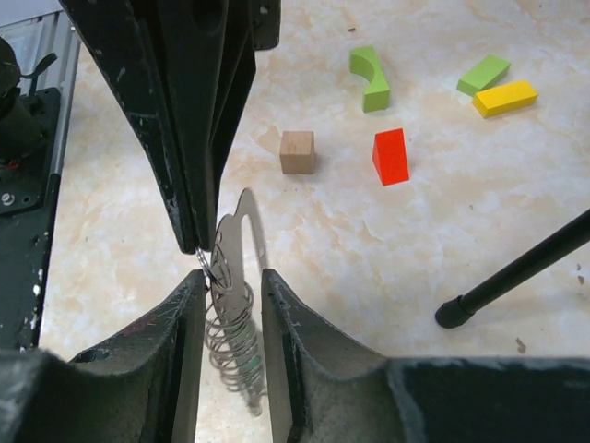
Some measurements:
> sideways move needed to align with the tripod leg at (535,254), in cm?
right: 17.3 centimeters
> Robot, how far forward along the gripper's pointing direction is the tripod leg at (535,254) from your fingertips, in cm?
approximately 5.4 centimeters
